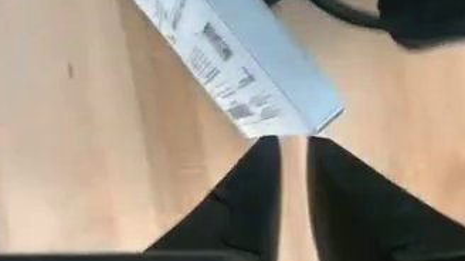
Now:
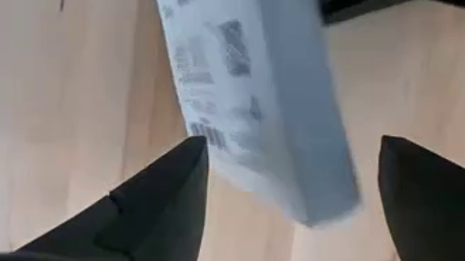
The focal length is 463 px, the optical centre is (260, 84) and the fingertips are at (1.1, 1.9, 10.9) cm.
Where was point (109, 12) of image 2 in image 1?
[108, 65]
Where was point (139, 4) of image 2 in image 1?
[129, 52]
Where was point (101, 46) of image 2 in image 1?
[109, 93]
